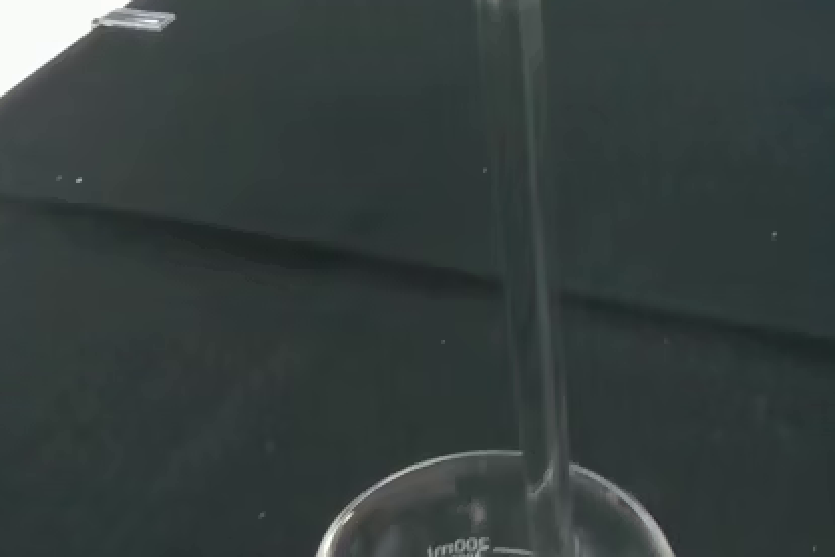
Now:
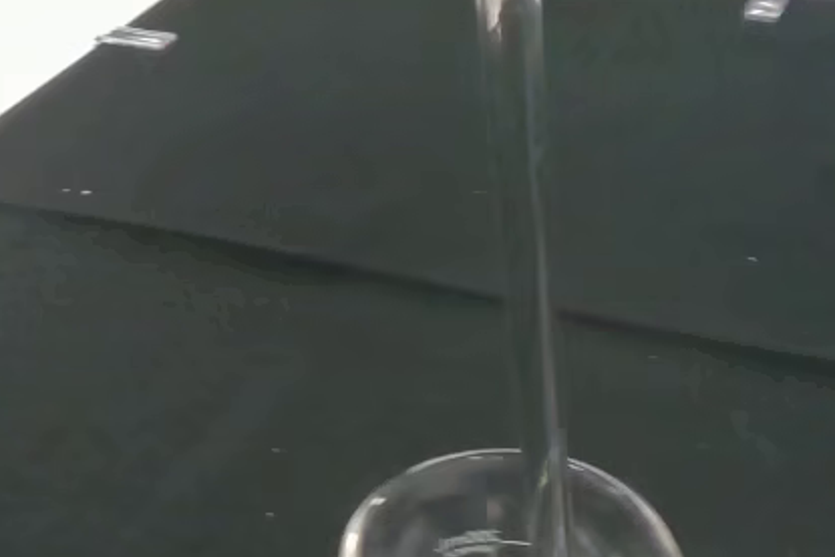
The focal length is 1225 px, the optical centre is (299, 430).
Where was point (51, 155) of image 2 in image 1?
[43, 143]
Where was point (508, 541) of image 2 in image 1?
[501, 549]
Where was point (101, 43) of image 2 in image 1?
[99, 25]
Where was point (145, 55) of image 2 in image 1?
[143, 37]
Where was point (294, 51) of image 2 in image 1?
[295, 29]
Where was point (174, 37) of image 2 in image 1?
[172, 17]
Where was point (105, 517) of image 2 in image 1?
[90, 521]
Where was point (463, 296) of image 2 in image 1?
[466, 282]
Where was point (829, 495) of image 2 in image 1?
out of view
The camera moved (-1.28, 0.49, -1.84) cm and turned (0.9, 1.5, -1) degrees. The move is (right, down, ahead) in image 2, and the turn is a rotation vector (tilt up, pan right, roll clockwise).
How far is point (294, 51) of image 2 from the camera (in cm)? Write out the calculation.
Match in image 1: (295, 29)
Lens distortion: small
With the camera's turn undone = (295, 29) rotated by (-0.9, -1.5, 1) degrees = (270, 50)
Disparity in x = 270 - 294 = -24 px
Pixels from centre = 270 - 299 = -29 px
Depth = (focal length * move right - pixels from centre * move ahead) / disparity = (1225 * (-1.28) - (-29) * (-1.84)) / (-24) = (-1568 - 53.36) / (-24) = -1621.36 / (-24) = 67.6 cm
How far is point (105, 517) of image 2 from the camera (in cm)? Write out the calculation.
Match in image 1: (90, 521)
Lens distortion: small
With the camera's turn undone = (90, 521) rotated by (-0.9, -1.5, 1) degrees = (55, 537)
Disparity in x = 55 - 105 = -50 px
Pixels from centre = 55 - 299 = -244 px
Depth = (focal length * move right - pixels from centre * move ahead) / disparity = (1225 * (-1.28) - (-244) * (-1.84)) / (-50) = (-1568 - 448.96) / (-50) = -2016.96 / (-50) = 40.3 cm
